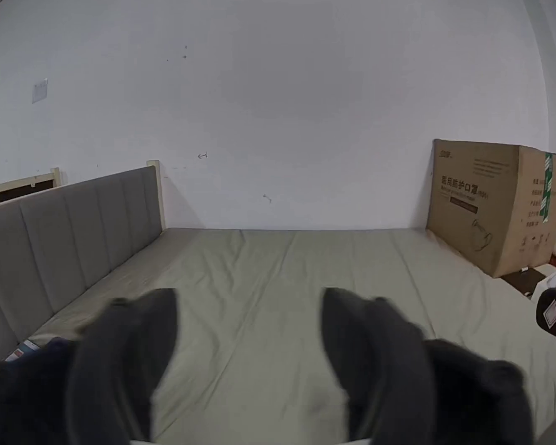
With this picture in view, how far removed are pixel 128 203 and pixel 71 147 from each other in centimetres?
85.7

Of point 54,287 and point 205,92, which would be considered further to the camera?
point 205,92

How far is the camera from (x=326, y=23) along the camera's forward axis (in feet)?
2.915

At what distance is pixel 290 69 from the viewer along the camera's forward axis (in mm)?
982

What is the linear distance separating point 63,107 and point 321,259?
1.818 meters

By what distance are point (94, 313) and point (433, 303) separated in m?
0.985

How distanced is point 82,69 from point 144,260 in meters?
1.313

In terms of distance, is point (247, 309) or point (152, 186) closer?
point (247, 309)

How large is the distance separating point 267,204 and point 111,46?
1351 millimetres

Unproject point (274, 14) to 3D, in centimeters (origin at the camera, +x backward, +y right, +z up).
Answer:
(-87.6, 1.8, 102.4)

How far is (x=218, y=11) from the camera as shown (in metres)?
0.861

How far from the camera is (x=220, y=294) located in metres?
0.686

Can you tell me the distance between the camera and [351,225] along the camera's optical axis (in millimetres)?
1234

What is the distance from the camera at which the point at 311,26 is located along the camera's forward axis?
897 mm

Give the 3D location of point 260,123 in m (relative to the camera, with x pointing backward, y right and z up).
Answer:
(-1.073, -0.076, 0.476)

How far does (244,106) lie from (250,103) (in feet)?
0.109

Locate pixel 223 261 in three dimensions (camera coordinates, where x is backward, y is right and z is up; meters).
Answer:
(-0.889, -0.206, -0.151)

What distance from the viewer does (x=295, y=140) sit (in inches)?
43.28

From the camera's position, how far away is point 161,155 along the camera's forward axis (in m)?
1.125

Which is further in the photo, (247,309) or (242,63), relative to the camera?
(242,63)

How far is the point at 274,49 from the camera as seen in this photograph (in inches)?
37.28
